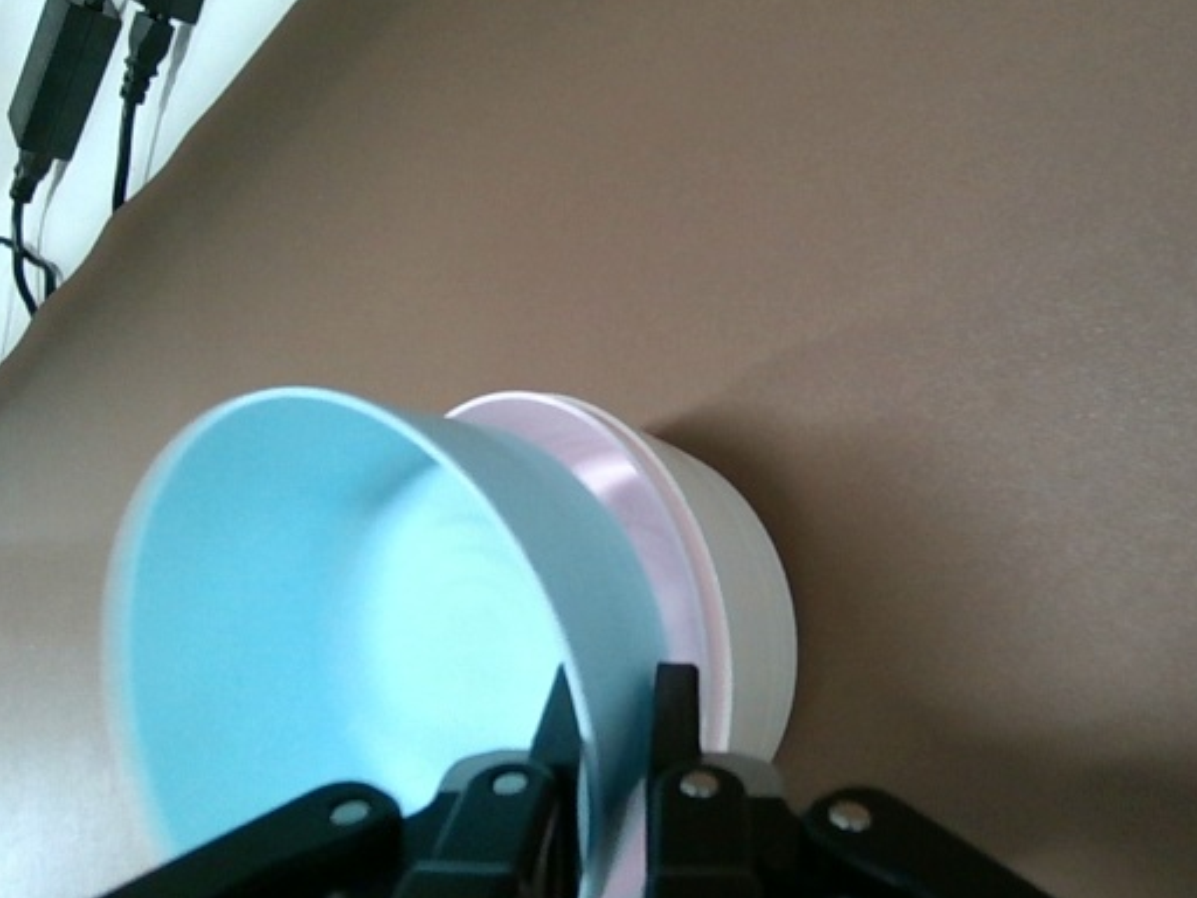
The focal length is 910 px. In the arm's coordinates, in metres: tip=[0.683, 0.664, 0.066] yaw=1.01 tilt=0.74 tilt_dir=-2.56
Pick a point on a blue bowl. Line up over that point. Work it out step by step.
Blue bowl: pixel (358, 585)
Spot straight below the gripper: (781, 684)
Offset right in the picture ≈ -0.053 m
Offset up in the picture ≈ 0.024 m
Picture right, in the arm's axes = (cos(yaw), sin(yaw)) = (cos(1.01), sin(1.01)) = (0.532, 0.847)
Picture up, in the arm's axes = (-sin(yaw), cos(yaw)) = (-0.847, 0.532)
Move = offset right * picture right + offset up * picture up = -0.053 * (0.532, 0.847) + 0.024 * (-0.847, 0.532) = (-0.049, -0.032) m
New position = tip + move = (0.683, 0.664) + (-0.049, -0.032) = (0.634, 0.632) m
Distance to move = sqrt((-0.049)^2 + (-0.032)^2) = 0.059 m
Lined up before moving (within 0.02 m)? 0.059 >= 0.02, so no
